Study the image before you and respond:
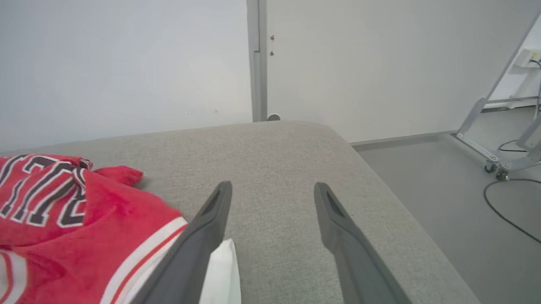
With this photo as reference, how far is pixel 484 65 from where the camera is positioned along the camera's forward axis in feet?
2.294

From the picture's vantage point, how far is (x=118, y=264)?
0.559 ft

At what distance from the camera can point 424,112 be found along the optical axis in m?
0.787

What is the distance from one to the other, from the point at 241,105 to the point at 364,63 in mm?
389

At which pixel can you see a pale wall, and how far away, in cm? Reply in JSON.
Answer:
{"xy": [126, 63], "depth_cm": 43.8}

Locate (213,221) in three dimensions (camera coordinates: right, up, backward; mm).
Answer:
(-22, -28, -81)

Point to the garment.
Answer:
[63,223]

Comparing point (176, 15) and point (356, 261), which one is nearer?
point (356, 261)

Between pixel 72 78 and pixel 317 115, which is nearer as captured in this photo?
pixel 72 78

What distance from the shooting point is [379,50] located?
59.2 centimetres

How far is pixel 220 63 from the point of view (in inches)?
19.11

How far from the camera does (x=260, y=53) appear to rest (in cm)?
52.9

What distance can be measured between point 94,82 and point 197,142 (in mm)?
311

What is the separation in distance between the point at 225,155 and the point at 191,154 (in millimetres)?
53

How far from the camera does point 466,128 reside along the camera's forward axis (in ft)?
2.960

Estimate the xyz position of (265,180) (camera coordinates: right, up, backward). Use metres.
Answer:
(-0.006, -0.041, -0.282)

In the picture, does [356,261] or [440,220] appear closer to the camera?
[356,261]

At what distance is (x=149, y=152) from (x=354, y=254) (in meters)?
0.345

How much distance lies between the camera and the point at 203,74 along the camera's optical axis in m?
0.490
